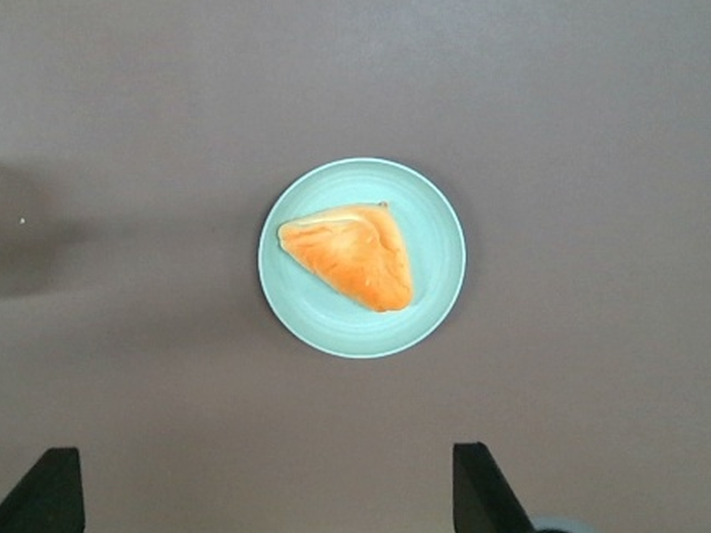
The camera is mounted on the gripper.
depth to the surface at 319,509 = 70.3 centimetres
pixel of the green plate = 433,259
